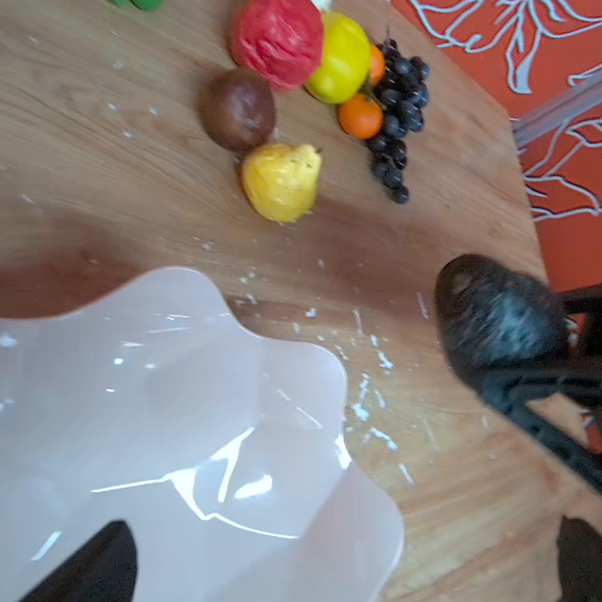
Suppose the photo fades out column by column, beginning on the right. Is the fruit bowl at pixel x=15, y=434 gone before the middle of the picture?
no

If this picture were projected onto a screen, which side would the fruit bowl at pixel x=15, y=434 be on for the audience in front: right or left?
left

